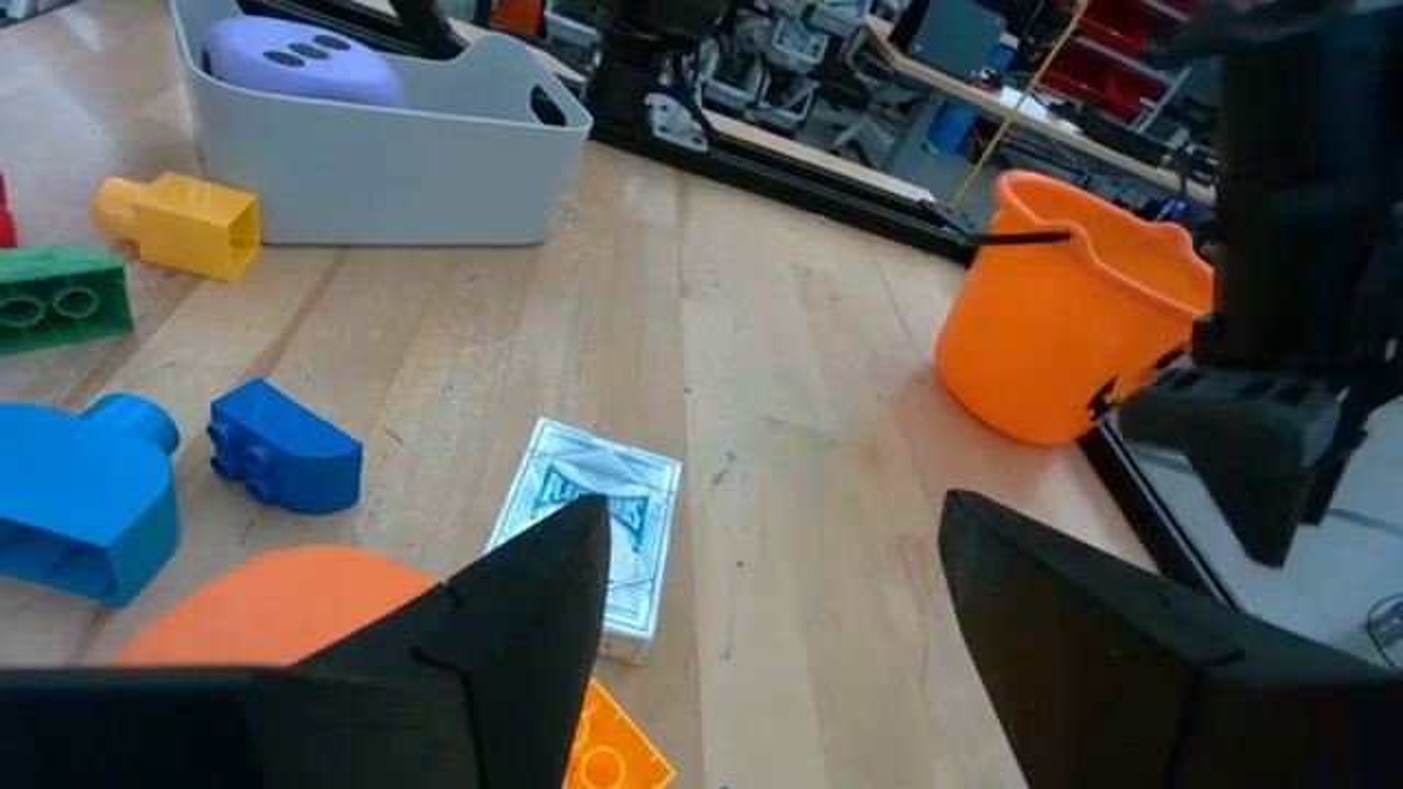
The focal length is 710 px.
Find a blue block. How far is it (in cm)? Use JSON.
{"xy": [286, 450], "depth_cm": 23.4}
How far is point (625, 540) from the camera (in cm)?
27.3
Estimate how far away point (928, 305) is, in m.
0.590
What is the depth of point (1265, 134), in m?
0.244
